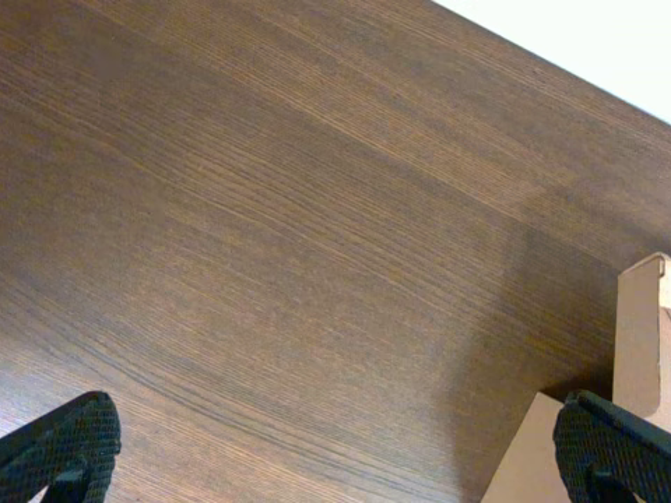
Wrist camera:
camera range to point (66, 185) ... 38.4 cm.
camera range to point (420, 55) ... 41.5 cm.
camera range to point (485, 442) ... 39.9 cm.
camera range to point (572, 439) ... 8.8 cm.
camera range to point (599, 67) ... 40.1 cm.
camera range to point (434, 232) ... 40.6 cm.
